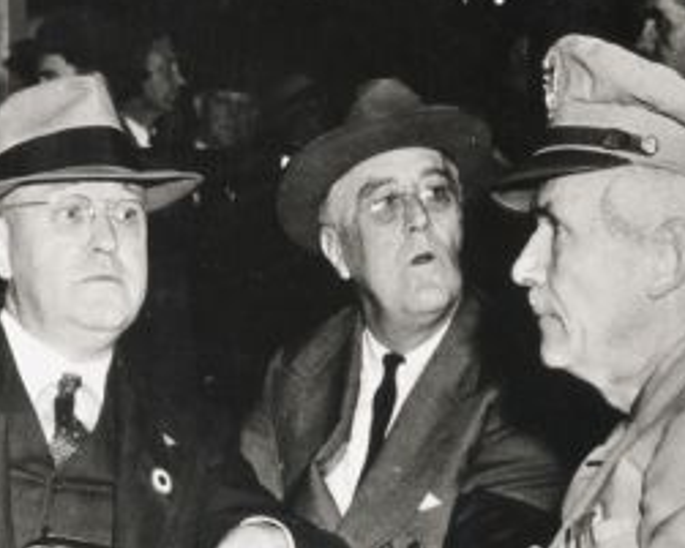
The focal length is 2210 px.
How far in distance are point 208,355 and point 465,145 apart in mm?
545

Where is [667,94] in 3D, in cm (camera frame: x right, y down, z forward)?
(52, -29, 351)

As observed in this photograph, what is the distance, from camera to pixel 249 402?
3.65 metres

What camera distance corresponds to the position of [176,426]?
3655mm

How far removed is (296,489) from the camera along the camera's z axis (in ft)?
12.0

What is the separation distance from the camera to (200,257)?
11.9 ft

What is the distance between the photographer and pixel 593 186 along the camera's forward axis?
3522mm

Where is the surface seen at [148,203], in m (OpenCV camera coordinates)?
(-0.32, -0.12, 3.64)

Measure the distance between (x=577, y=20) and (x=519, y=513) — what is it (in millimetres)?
795

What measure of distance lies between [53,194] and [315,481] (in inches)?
25.1

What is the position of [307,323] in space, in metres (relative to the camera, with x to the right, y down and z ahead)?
(-0.06, 0.08, 3.62)

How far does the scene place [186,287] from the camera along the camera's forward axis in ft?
11.9

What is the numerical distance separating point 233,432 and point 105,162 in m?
0.49

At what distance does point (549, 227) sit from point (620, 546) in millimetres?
525

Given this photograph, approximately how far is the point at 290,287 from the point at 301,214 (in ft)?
0.40

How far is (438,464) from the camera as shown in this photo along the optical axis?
3589mm

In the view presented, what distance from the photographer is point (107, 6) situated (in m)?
3.58

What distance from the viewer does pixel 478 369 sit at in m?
3.58
